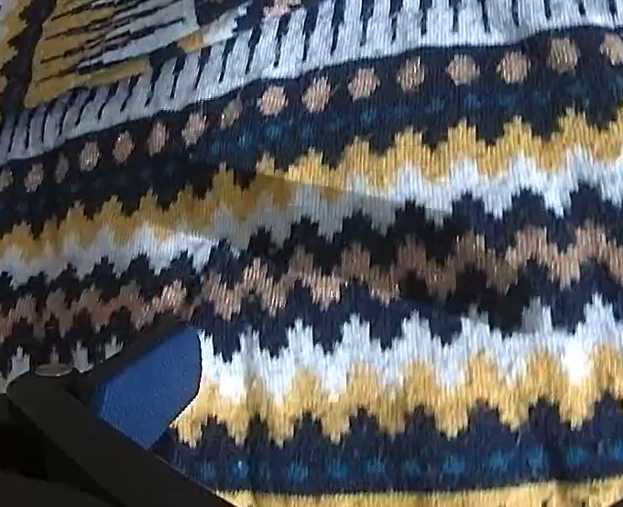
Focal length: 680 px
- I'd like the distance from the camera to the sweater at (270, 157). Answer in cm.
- 23.8 cm
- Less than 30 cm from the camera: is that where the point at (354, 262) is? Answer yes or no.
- Yes
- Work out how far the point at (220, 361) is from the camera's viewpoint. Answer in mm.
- 215 mm
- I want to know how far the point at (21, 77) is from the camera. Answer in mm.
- 299 mm
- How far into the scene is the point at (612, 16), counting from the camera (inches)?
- 8.0 in
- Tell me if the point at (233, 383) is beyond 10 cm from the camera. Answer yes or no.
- Yes
